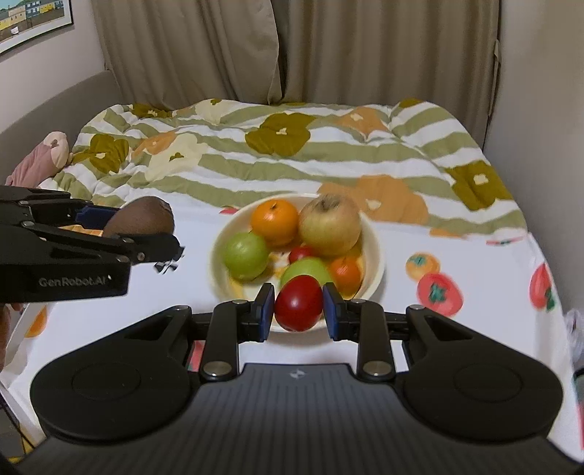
<question>A puck slides from the brown kiwi horizontally toward the left border of the image. Will it go over the image's central vertical line?</question>
<answer>no</answer>
<question>If you trim the photo inward from its left edge, which gets cut off first, the yellowish apple or the brown kiwi?</question>
<answer>the brown kiwi</answer>
